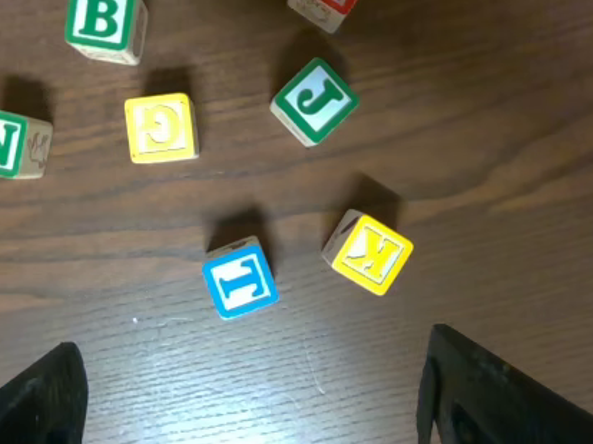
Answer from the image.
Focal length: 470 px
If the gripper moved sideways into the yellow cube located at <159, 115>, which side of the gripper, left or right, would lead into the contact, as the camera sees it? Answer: left
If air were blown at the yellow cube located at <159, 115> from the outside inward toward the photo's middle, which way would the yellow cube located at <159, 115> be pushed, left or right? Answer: right
